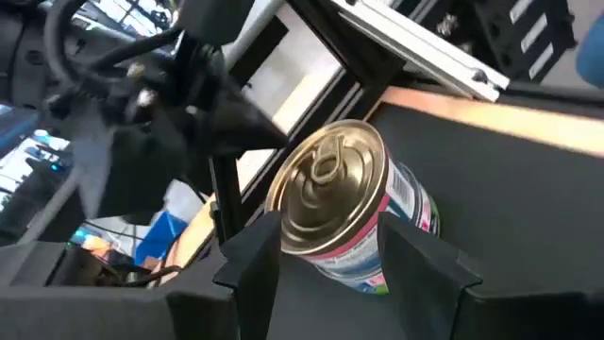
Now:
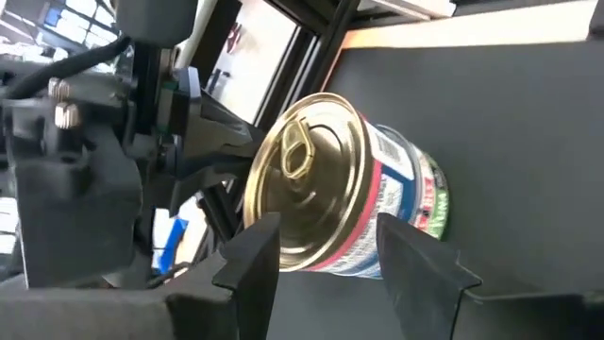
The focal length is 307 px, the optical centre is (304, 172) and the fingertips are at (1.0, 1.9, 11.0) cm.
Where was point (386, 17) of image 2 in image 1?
[429, 84]
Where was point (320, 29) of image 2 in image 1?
[365, 78]
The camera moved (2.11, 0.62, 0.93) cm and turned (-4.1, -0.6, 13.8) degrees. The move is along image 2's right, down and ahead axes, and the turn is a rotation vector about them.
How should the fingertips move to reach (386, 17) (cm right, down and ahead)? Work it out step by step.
In image 1: (429, 84)
Lens distortion: small
Without the rotation = (429, 84) rotated by (4.1, 0.6, -13.8) degrees = (408, 31)
Parallax in x = 408 − 386 = 22 px
Pixels from centre = 408 − 304 = 104 px
Depth = (focal length × move right − pixels from centre × move ahead) / parallax = (307 × 2.11 − 104 × 0.93) / 22 = (647.77 − 96.72) / 22 = 551.05 / 22 = 25.0 cm
Right of the camera ≈ 6.7 cm
Down from the camera ≈ -12.8 cm
From the fingertips = (right, down, depth) − fingertips = (6.7, -12.8, 25.0) − (1.0, 1.9, 11.0) = (5.7, -14.7, 14.0) cm
Between the fingers? no
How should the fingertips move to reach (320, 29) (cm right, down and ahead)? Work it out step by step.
In image 1: (365, 78)
Lens distortion: small
Without the rotation = (365, 78) rotated by (4.1, 0.6, -13.8) degrees = (342, 41)
Parallax in x = 342 − 320 = 22 px
Pixels from centre = 342 − 304 = 38 px
Depth = (focal length × move right − pixels from centre × move ahead) / parallax = (307 × 2.11 − 38 × 0.93) / 22 = (647.77 − 35.34) / 22 = 612.43 / 22 = 27.8 cm
Right of the camera = (x − centre x) × depth / focal length = (320 − 304) × 27.8 / 307 = 1.4 cm
Down from the camera = (y − centre y) × depth / focal length = (29 − 172) × 27.8 / 307 = -12.9 cm
From the fingertips = (right, down, depth) − fingertips = (1.4, -12.9, 27.8) − (1.0, 1.9, 11.0) = (0.4, -14.8, 16.8) cm
Between the fingers? no
